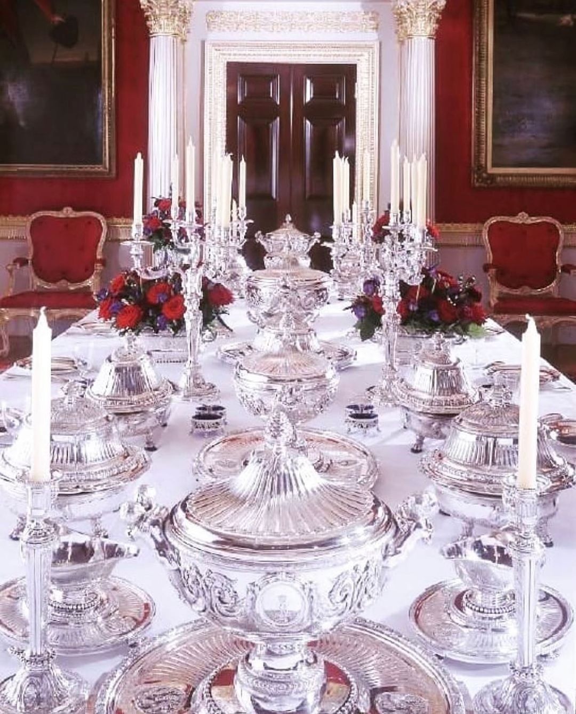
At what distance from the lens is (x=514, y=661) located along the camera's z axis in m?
1.04

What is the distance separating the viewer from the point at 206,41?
761 cm

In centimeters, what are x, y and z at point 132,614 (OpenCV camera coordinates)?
(-20, 33, 127)

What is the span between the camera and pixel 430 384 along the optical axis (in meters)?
2.17

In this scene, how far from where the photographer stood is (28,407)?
1.83 metres

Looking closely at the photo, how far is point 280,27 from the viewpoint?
24.8ft

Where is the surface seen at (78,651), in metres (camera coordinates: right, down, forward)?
(-0.25, 0.36, 1.19)

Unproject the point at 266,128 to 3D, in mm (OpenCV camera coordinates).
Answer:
(-171, -1809, 7789)

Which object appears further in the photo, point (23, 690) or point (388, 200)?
point (388, 200)

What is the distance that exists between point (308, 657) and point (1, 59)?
7.40 m

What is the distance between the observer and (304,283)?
3381mm

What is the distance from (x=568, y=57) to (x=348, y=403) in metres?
5.99

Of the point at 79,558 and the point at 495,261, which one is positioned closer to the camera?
the point at 79,558

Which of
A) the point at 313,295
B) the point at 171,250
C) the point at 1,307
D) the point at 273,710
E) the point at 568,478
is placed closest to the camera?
the point at 273,710

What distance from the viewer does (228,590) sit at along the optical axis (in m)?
0.97

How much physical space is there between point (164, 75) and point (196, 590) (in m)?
6.84

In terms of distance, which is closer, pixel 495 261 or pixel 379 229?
pixel 379 229

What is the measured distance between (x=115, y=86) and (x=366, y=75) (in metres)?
1.95

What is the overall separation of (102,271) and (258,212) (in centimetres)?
132

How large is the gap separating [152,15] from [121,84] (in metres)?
0.60

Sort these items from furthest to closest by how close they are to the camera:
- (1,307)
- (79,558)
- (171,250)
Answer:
1. (1,307)
2. (171,250)
3. (79,558)

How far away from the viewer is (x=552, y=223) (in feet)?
24.8

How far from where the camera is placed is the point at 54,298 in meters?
7.02
